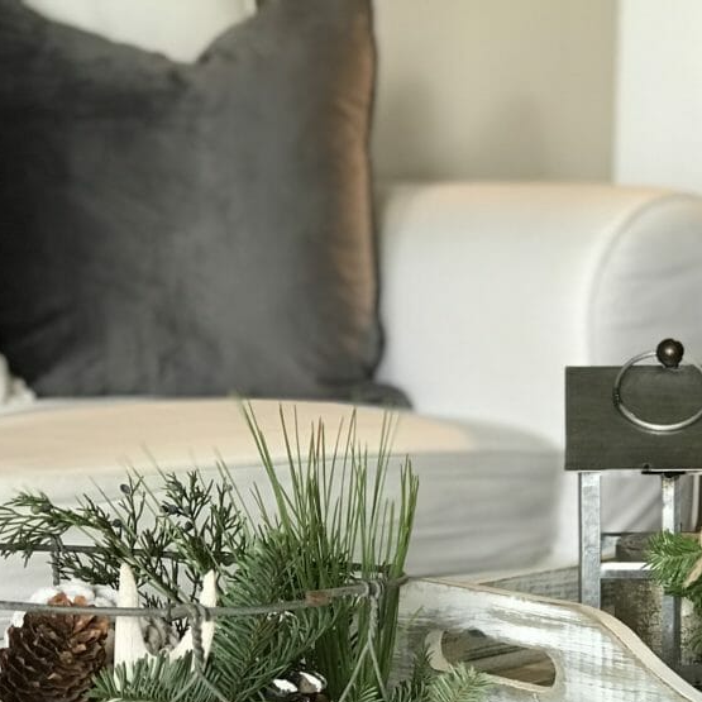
Along the camera's viewing axis, the metal lantern is 1.46 meters out.
